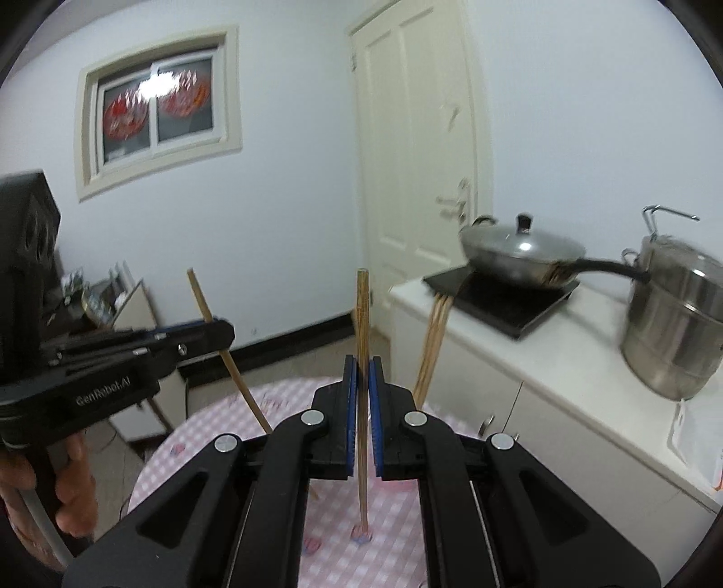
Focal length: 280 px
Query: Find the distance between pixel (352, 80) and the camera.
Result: ~135.3cm
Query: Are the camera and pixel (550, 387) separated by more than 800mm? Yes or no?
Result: No
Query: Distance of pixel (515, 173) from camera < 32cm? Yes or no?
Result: No
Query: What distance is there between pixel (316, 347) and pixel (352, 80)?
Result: ~175.5cm
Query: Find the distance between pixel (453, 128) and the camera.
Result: ~89.7cm
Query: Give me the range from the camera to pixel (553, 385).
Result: ~34.3cm
